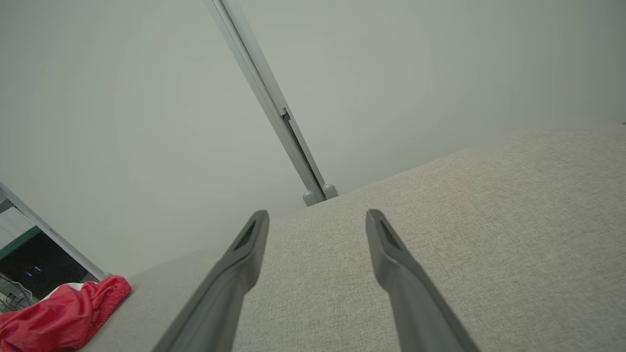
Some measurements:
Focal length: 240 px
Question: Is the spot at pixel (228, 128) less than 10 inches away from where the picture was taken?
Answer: No.

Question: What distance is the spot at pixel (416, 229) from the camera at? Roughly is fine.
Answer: 11 inches.

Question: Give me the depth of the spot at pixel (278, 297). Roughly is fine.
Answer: 11 inches.

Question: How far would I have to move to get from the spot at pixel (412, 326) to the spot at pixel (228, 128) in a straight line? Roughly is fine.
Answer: 29 inches.

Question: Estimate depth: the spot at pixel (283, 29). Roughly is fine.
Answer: 22 inches.

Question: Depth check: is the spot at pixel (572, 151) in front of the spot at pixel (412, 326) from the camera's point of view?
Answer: No.

